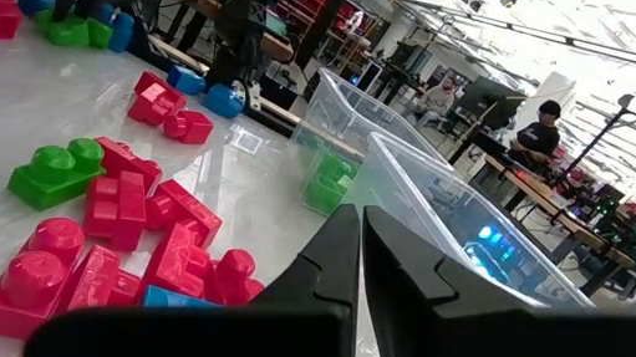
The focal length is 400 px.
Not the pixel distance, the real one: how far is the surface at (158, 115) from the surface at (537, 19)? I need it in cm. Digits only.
586.2
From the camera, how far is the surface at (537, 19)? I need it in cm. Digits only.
510.4
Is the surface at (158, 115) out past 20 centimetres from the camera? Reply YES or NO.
YES
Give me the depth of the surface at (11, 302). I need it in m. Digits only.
0.209
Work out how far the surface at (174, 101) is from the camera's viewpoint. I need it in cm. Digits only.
54.9
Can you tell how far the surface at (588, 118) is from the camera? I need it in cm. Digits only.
472.2
